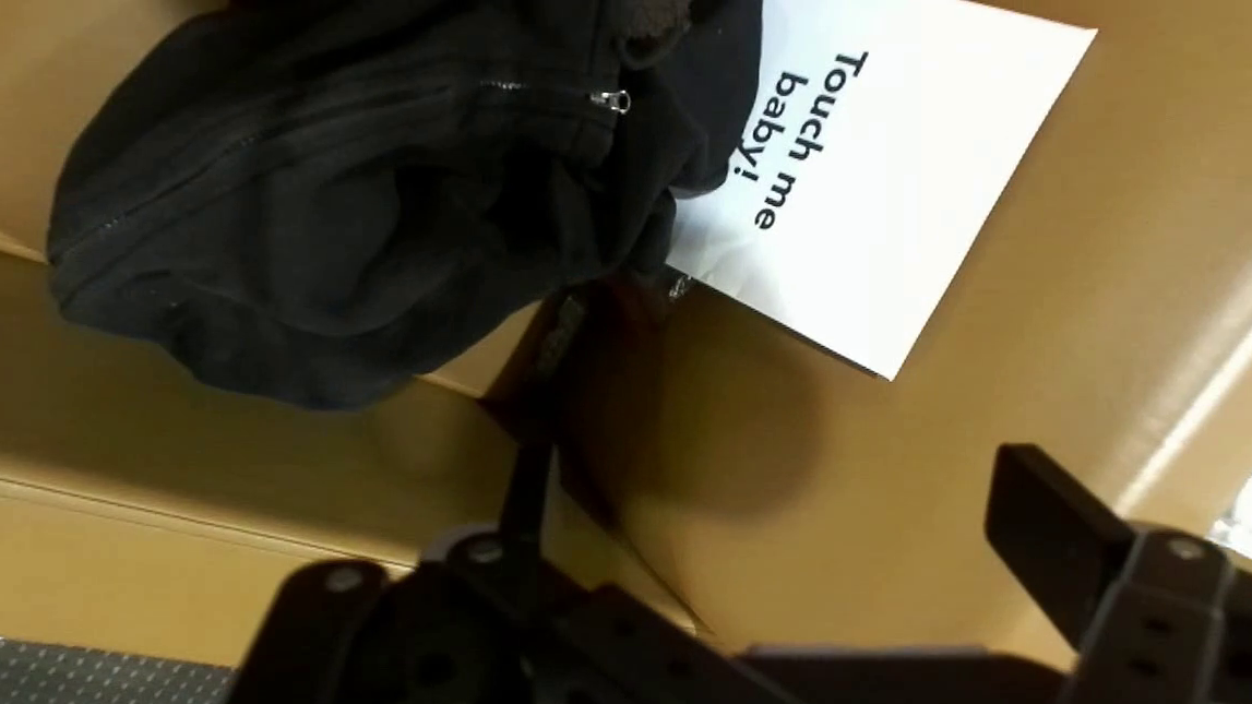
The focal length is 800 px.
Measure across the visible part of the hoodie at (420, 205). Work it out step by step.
Physical size: about 38.8 cm
Opposite edges: (51, 205), (715, 205)
Apparent size = 715 - 51 = 664 px
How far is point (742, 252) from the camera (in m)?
0.553
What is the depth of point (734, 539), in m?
0.564
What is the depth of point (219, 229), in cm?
35.7
